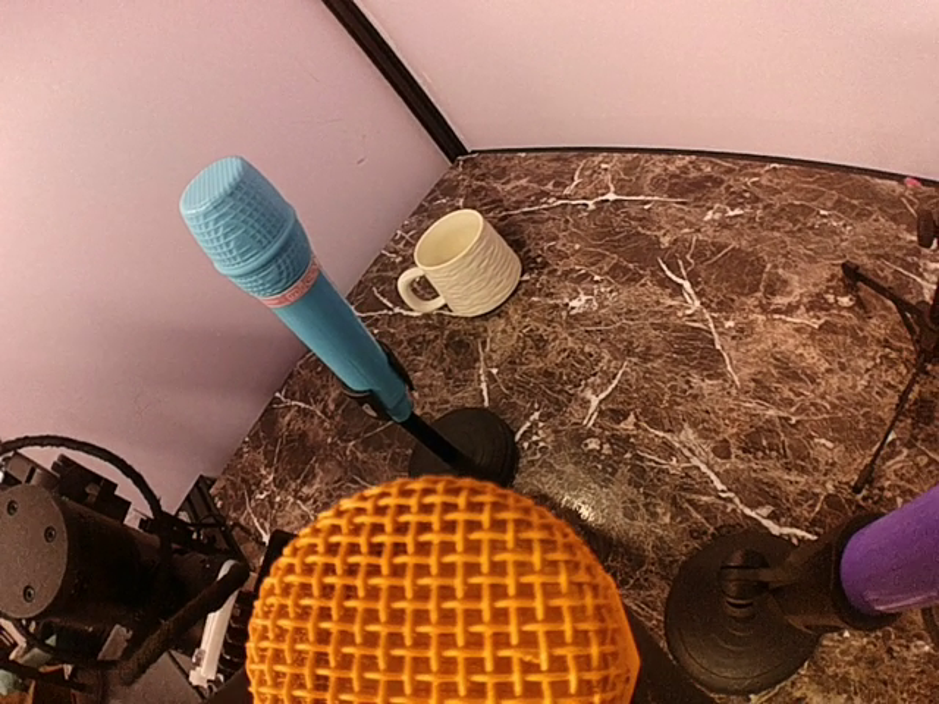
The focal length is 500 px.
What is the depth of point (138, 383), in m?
0.64
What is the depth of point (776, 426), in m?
0.32
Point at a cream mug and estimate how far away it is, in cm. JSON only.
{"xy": [464, 257], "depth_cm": 51.5}
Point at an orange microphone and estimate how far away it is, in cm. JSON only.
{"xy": [435, 590], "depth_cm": 6.4}
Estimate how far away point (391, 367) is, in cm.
32.5
